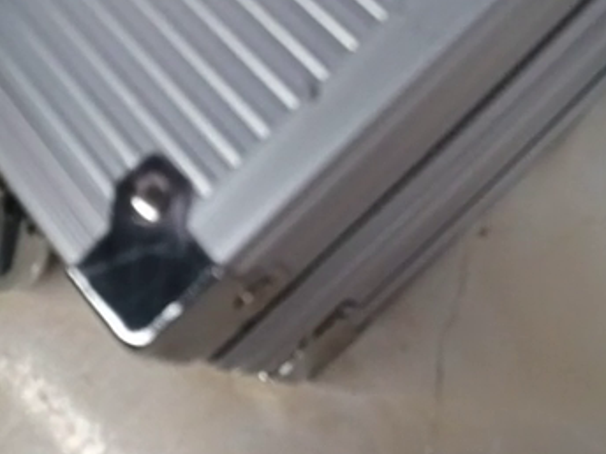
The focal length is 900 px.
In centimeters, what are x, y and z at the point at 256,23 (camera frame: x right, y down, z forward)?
(-0.6, -2.5, 11.0)

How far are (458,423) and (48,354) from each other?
85mm

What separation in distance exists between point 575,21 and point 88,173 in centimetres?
6.8

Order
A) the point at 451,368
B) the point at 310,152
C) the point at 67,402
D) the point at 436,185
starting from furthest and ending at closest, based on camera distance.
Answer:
the point at 67,402
the point at 451,368
the point at 436,185
the point at 310,152

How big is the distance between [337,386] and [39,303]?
6.7cm

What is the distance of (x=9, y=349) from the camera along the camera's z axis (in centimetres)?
18.4

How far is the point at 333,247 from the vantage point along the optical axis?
0.122 meters

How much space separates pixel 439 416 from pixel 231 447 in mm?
39

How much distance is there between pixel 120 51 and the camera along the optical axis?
0.115 m

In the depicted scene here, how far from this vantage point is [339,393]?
0.525 ft

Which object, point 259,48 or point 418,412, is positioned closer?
point 259,48

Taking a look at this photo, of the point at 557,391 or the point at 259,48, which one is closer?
the point at 259,48

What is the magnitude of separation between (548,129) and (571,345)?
36mm

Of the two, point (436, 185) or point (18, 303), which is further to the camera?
point (18, 303)

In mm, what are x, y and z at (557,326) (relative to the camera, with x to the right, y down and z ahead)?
(43, 17, 151)

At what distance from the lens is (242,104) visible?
0.108 metres

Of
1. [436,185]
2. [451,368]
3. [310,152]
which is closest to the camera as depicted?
[310,152]

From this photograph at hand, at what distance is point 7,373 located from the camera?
0.600 feet

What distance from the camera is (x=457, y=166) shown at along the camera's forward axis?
130 mm

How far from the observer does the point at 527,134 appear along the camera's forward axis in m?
0.142

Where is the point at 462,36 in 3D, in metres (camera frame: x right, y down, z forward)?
(0.019, -0.022, 0.102)

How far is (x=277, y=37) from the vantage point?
0.355 ft

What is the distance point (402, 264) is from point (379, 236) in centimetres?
2.0
